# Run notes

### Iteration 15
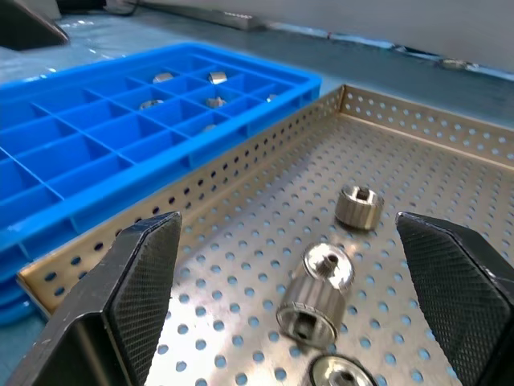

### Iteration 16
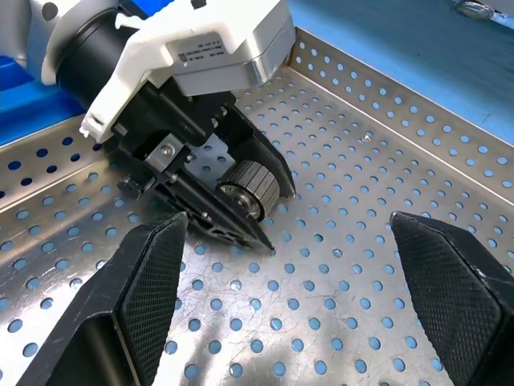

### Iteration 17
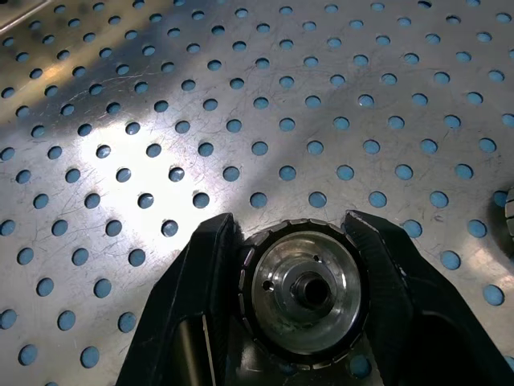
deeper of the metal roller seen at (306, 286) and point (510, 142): Point (510, 142).
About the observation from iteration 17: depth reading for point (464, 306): 2 in.
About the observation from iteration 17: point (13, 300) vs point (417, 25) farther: Point (417, 25).
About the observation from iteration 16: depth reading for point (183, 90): 5 in.
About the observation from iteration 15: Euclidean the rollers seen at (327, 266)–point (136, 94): 12 in.
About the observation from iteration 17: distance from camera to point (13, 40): 6 in.
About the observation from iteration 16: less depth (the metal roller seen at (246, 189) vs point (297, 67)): The metal roller seen at (246, 189).
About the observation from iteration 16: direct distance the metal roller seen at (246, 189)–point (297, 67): 7 in.
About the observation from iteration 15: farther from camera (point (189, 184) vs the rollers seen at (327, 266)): Point (189, 184).
